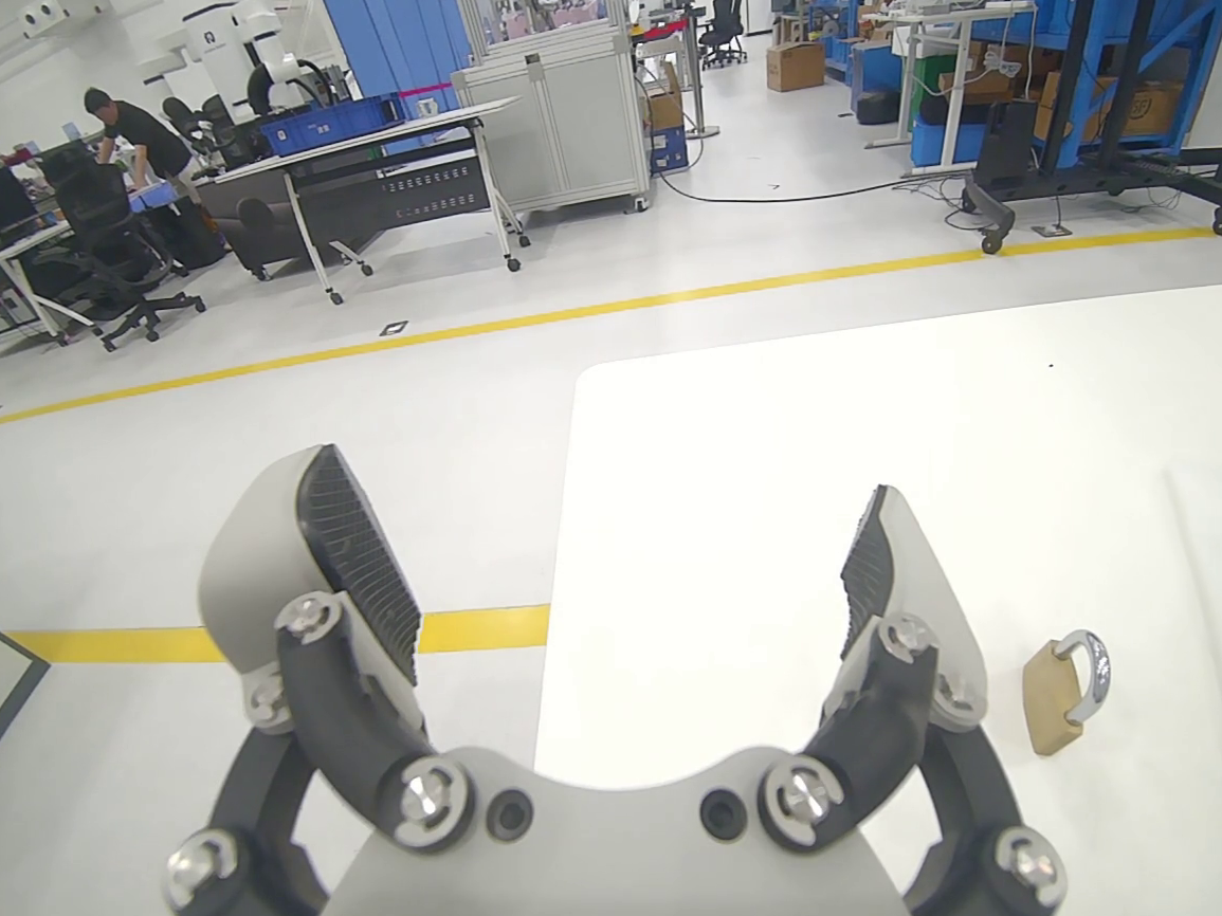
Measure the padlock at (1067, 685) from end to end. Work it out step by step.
Actual span ≈ 4.6 cm
Edge pixels: (1067, 636), (1067, 744)
Span in the image = 744 − 636 = 108 px
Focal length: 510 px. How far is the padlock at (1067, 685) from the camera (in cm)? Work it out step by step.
Depth = focal length × actual span ÷ span in the image = 510 × 4.6 ÷ 108 = 21.7 cm
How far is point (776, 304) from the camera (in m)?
1.972
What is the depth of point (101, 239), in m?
2.806
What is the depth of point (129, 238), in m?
2.990
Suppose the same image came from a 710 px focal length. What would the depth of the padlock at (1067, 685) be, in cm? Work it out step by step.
Depth = focal length × actual span ÷ span in the image = 710 × 4.6 ÷ 108 = 30.2 cm
